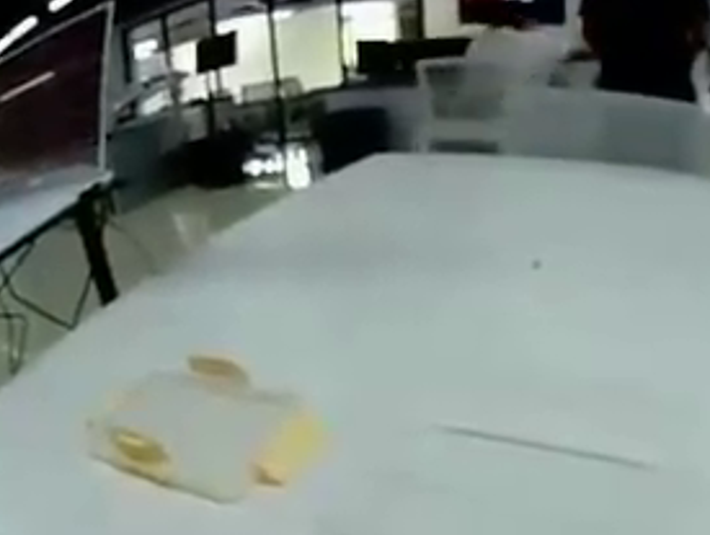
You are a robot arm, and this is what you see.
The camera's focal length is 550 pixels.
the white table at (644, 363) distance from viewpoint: 15.1in
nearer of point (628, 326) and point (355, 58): Point (628, 326)
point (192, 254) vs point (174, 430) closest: Point (174, 430)
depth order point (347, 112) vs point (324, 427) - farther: Point (347, 112)
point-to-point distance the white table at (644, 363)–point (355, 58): 224.5in
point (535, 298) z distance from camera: 19.8in
